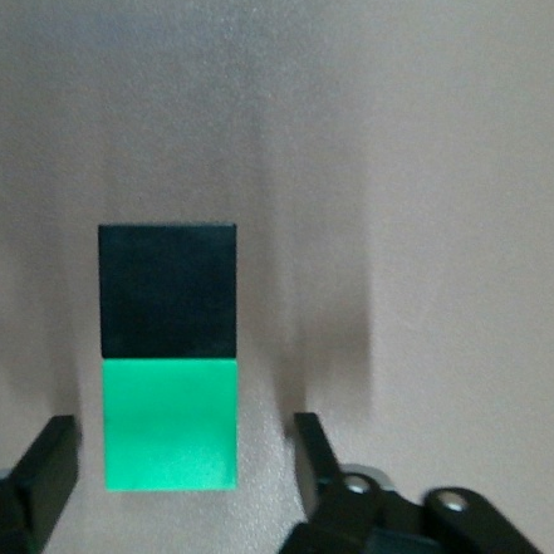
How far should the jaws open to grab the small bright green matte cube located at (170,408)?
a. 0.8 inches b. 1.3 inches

b

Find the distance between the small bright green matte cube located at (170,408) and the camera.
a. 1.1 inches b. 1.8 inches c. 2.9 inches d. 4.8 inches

d

